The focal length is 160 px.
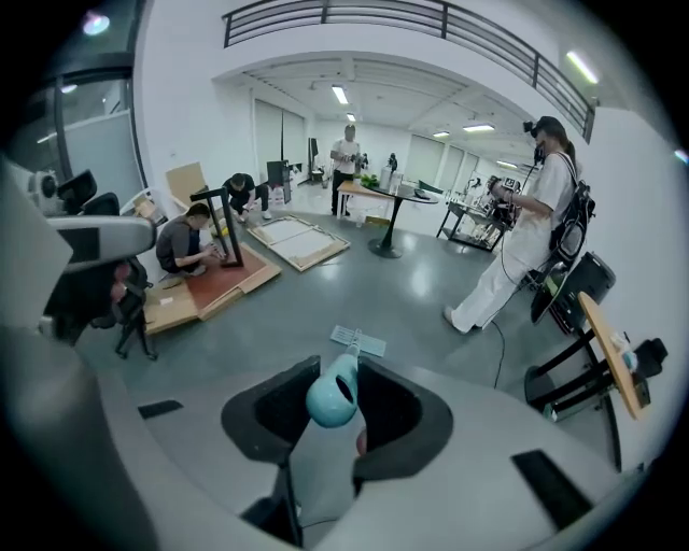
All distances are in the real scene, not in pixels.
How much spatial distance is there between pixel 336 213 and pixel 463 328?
2.806m

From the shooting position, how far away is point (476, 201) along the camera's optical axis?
504.7 cm

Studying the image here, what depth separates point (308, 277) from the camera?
1.393 meters

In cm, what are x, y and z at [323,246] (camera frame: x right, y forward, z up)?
(-22.6, 172.6, 30.3)

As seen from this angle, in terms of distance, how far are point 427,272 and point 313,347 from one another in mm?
1378

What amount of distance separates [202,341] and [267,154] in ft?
13.202

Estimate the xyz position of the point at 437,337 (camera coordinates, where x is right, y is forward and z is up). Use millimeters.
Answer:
(674, 1044, -452)

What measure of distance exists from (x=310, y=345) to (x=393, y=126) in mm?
7418

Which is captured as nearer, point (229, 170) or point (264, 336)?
point (264, 336)

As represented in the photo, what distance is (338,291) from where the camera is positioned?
130.1cm

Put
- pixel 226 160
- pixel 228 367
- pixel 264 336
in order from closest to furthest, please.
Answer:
pixel 228 367
pixel 264 336
pixel 226 160

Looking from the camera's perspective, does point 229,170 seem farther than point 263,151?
No

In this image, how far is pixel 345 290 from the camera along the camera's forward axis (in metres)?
1.320

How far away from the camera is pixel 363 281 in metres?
1.422

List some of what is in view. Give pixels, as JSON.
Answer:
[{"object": "mop handle", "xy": [332, 396]}]

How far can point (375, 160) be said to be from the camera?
5569mm

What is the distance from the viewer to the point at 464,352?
951 mm

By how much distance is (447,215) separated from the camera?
268.1cm
